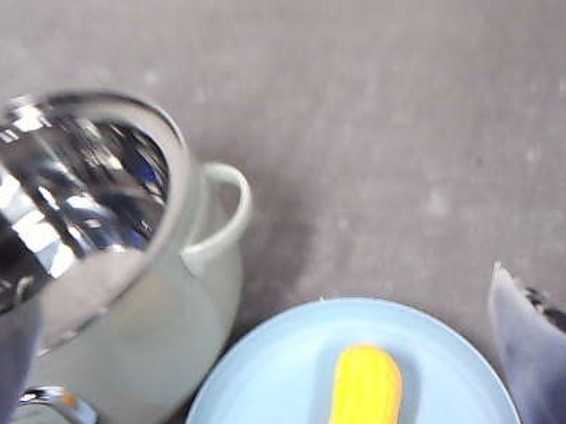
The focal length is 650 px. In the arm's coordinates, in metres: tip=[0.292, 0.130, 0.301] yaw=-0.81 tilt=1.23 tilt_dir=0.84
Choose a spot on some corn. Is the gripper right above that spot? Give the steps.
Corn: pixel (364, 413)
Spot straight below the gripper: below the image
Offset right in the image ≈ 0.004 m
Offset up in the image ≈ 0.103 m
Image right, in the arm's axes = (cos(yaw), sin(yaw)) = (cos(-0.81), sin(-0.81)) = (0.689, -0.724)
Image up, in the arm's axes = (-sin(yaw), cos(yaw)) = (0.724, 0.689)
Move = offset right · image right + offset up · image up = 0.004 · (0.689, -0.724) + 0.103 · (0.724, 0.689) = (0.077, 0.068) m
Goal = tip + move = (0.292, 0.130) + (0.077, 0.068) = (0.369, 0.198) m
Distance to move = √(0.077² + 0.068²) = 0.103 m
Lined up (within 0.02 m)? 0.103 ≥ 0.02, so no
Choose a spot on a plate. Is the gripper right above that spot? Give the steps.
Plate: pixel (448, 405)
Spot straight below the gripper: below the image
Offset right in the image ≈ 0.052 m
Offset up in the image ≈ 0.119 m
Image right, in the arm's axes = (cos(yaw), sin(yaw)) = (cos(-0.81), sin(-0.81)) = (0.689, -0.724)
Image up, in the arm's axes = (-sin(yaw), cos(yaw)) = (0.724, 0.689)
Move = offset right · image right + offset up · image up = 0.052 · (0.689, -0.724) + 0.119 · (0.724, 0.689) = (0.122, 0.044) m
Goal = tip + move = (0.292, 0.130) + (0.122, 0.044) = (0.414, 0.174) m
Distance to move = √(0.122² + 0.044²) = 0.130 m
Lined up (within 0.02 m)? 0.130 ≥ 0.02, so no
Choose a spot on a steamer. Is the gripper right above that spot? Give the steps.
Steamer: pixel (58, 261)
Spot straight below the gripper: below the image
Offset right in the image ≈ -0.227 m
Offset up in the image ≈ 0.260 m
Image right, in the arm's axes = (cos(yaw), sin(yaw)) = (cos(-0.81), sin(-0.81)) = (0.689, -0.724)
Image up, in the arm's axes = (-sin(yaw), cos(yaw)) = (0.724, 0.689)
Move = offset right · image right + offset up · image up = -0.227 · (0.689, -0.724) + 0.260 · (0.724, 0.689) = (0.032, 0.343) m
Goal = tip + move = (0.292, 0.130) + (0.032, 0.343) = (0.324, 0.473) m
Distance to move = √(0.032² + 0.343²) = 0.344 m
Lined up (within 0.02 m)? 0.344 ≥ 0.02, so no
